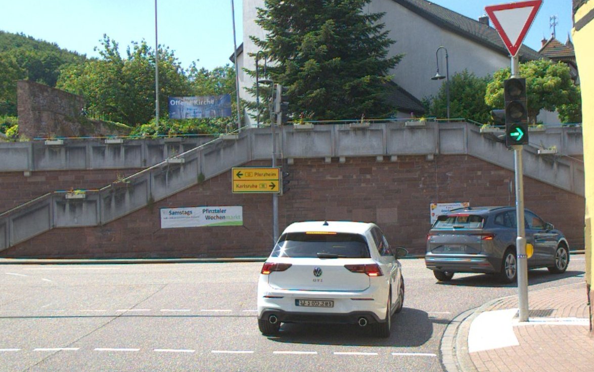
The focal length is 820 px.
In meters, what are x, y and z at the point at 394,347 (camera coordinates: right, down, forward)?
(1.17, 1.86, 9.77)

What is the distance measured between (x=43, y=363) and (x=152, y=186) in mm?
26557

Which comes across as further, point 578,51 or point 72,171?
point 72,171

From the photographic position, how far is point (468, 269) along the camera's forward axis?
17.4m

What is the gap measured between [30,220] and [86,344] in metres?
26.5

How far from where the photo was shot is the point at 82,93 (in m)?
56.0

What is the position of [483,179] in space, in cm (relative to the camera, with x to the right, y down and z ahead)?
(806, -28, 3523)

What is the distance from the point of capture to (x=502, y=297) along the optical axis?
15055mm

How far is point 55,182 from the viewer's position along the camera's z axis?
37.9 metres

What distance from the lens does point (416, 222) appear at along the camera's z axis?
115 ft

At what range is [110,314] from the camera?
42.9 ft

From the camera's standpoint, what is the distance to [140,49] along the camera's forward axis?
5716 centimetres

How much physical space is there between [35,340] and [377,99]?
31.6 metres

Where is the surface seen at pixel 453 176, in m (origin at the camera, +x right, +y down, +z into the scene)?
(6.75, -0.39, 35.21)

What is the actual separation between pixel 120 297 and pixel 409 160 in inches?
840

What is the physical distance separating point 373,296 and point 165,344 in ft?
8.51

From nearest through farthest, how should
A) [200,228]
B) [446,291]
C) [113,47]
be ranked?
[446,291]
[200,228]
[113,47]

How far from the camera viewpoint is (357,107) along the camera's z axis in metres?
39.7

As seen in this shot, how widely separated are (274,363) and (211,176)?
26.7 m

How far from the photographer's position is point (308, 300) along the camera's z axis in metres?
10.1

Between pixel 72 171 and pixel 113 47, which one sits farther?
pixel 113 47

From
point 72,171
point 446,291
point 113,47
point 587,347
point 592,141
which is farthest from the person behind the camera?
point 113,47

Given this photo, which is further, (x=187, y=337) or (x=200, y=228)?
(x=200, y=228)
